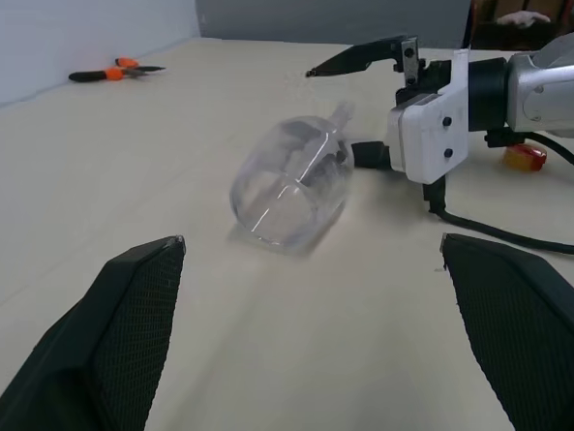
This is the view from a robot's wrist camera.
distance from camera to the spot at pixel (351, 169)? 27.2cm
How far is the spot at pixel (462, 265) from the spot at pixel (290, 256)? 15.3cm
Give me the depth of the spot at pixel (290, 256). 24.0cm
